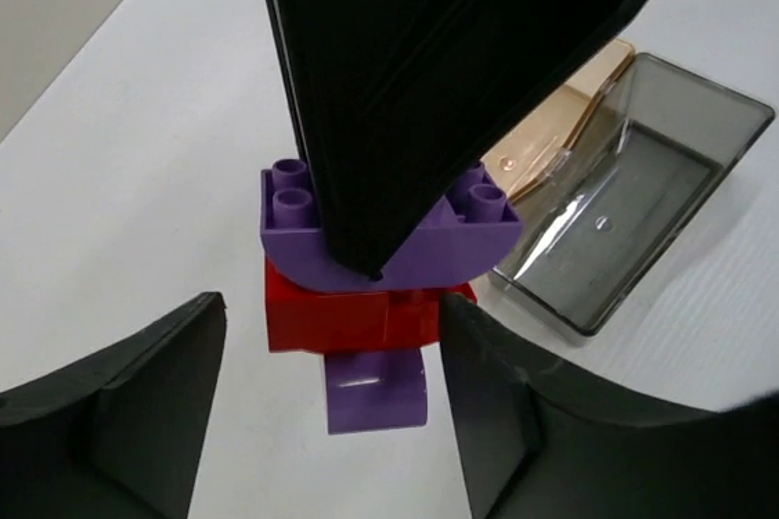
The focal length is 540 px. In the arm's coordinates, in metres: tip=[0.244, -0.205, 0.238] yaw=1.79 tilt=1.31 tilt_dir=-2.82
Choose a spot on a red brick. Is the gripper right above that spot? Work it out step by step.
Red brick: pixel (318, 317)
Spot straight below the gripper: (327, 303)
Offset right in the picture ≈ 0.001 m
Offset up in the picture ≈ -0.006 m
Picture right, in the arm's axes = (cos(yaw), sin(yaw)) = (cos(1.79), sin(1.79)) = (-0.217, 0.976)
Picture up, in the arm's axes = (-sin(yaw), cos(yaw)) = (-0.976, -0.217)
Move = offset right * picture right + offset up * picture up = 0.001 * (-0.217, 0.976) + (-0.006) * (-0.976, -0.217) = (0.006, 0.002) m
New position = tip + move = (0.244, -0.205) + (0.006, 0.002) = (0.250, -0.203) m
Length of the move = sqrt(0.006^2 + 0.002^2) = 0.006 m
Lined up (within 0.02 m)? 0.006 < 0.02, so yes
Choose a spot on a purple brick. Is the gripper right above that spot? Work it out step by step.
Purple brick: pixel (291, 213)
Spot straight below the gripper: (327, 303)
Offset right in the picture ≈ 0.004 m
Offset up in the picture ≈ 0.012 m
Picture right, in the arm's axes = (cos(yaw), sin(yaw)) = (cos(1.79), sin(1.79)) = (-0.217, 0.976)
Picture up, in the arm's axes = (-sin(yaw), cos(yaw)) = (-0.976, -0.217)
Move = offset right * picture right + offset up * picture up = 0.004 * (-0.217, 0.976) + 0.012 * (-0.976, -0.217) = (-0.013, 0.001) m
New position = tip + move = (0.244, -0.205) + (-0.013, 0.001) = (0.231, -0.204) m
Length of the move = sqrt((-0.013)^2 + 0.001^2) = 0.013 m
Lined up (within 0.02 m)? 0.013 < 0.02, so yes
